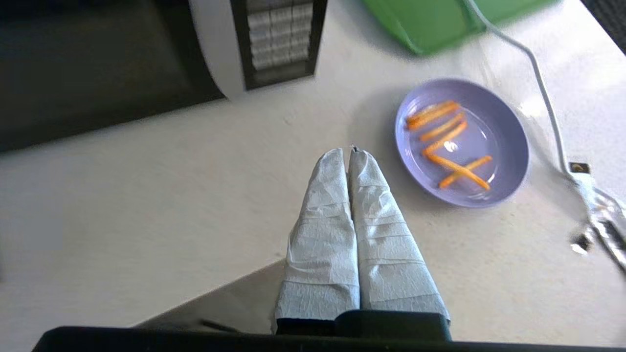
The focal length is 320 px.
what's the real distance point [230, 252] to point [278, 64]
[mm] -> 228
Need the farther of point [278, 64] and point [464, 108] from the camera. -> point [464, 108]
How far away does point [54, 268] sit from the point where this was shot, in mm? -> 349
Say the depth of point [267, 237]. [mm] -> 376
